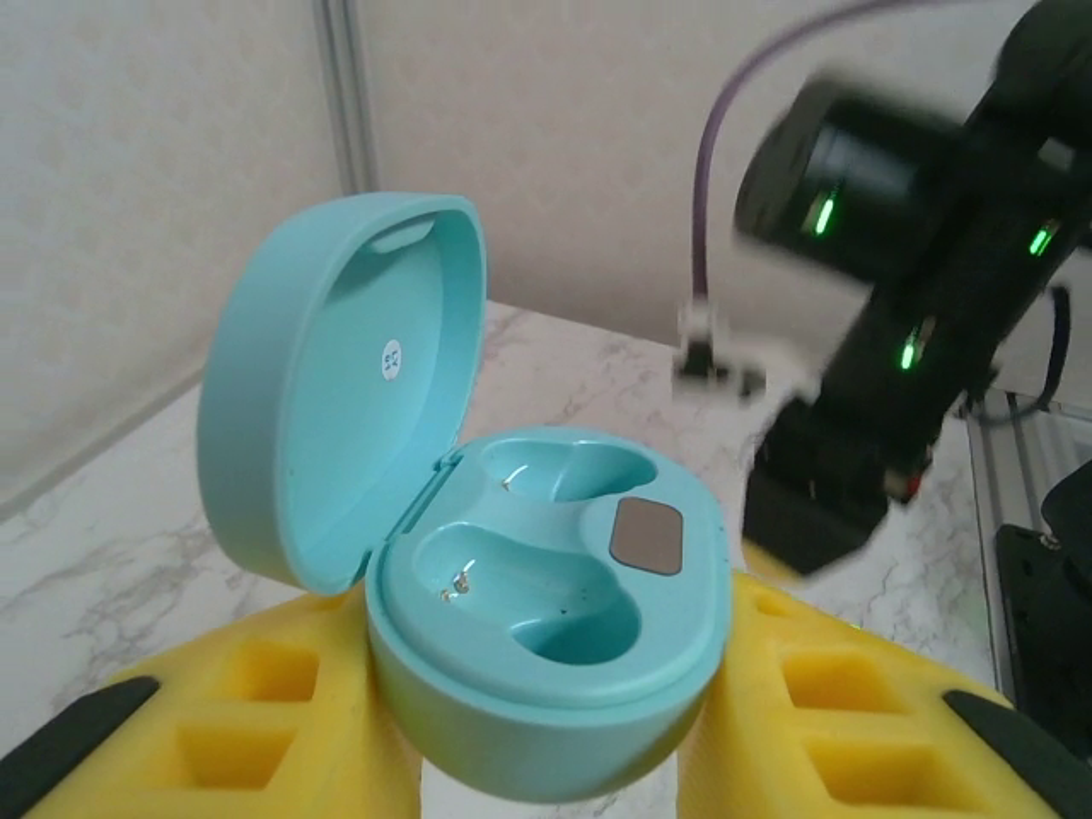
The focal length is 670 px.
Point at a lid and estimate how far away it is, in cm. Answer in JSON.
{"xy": [343, 365], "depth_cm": 8.3}
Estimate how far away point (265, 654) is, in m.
0.071
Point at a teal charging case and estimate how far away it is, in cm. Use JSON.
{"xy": [540, 567], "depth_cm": 7.8}
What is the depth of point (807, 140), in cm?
23.9
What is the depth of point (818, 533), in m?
0.299
